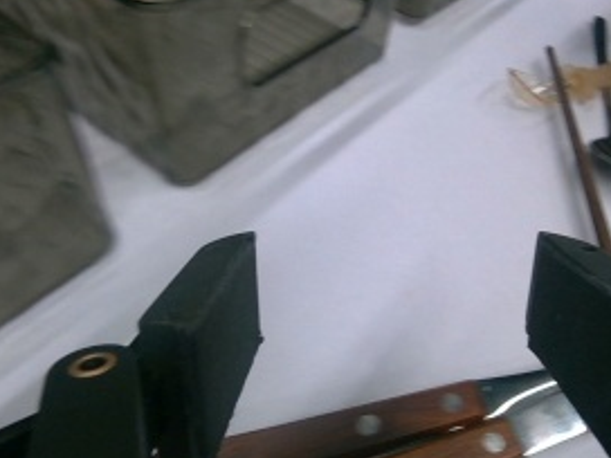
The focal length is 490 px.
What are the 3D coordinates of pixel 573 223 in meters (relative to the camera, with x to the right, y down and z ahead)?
(0.120, -0.003, 0.208)

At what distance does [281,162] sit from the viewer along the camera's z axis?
8.55 inches

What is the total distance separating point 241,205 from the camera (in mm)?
201

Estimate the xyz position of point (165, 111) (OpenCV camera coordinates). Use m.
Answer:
(-0.048, -0.041, 0.175)

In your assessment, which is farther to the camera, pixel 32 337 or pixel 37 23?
pixel 37 23

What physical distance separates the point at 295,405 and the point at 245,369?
67 millimetres

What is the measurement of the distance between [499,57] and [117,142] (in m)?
0.220

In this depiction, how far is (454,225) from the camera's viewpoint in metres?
0.202

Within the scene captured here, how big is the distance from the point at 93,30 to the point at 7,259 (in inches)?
3.10

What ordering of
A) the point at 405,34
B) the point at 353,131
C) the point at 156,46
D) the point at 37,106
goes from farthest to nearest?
the point at 405,34 > the point at 353,131 > the point at 156,46 > the point at 37,106

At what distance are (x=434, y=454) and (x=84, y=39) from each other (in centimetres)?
17.8

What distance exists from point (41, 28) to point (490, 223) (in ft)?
0.638

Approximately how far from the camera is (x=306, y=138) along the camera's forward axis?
229mm

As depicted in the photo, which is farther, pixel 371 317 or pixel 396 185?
pixel 396 185

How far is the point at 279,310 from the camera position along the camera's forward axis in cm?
17.2

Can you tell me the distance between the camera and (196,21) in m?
0.155

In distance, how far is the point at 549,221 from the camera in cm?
20.7

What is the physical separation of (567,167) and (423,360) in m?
0.135

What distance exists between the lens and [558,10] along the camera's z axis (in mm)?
332

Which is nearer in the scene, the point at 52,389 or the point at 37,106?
the point at 52,389

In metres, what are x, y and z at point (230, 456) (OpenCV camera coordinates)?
(-0.020, 0.061, 0.133)

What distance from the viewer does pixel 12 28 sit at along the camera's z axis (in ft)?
0.444

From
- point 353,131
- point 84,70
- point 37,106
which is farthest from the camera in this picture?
point 353,131
